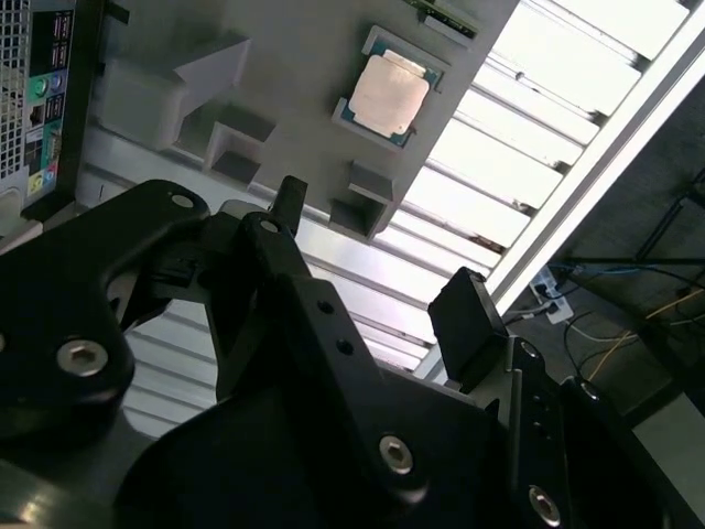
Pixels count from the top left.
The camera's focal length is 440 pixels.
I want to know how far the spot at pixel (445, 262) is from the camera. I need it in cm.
Looks like 37.2 centimeters.
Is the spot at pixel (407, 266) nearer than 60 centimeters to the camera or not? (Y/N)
Y
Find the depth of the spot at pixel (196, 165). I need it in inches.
Maybe 13.2 inches.
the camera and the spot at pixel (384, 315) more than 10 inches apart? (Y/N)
Y
